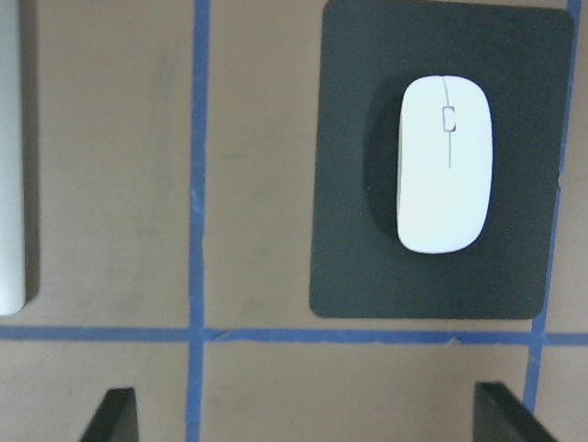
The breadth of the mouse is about 60 mm.
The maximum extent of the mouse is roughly 110 mm.
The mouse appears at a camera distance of 336 mm.
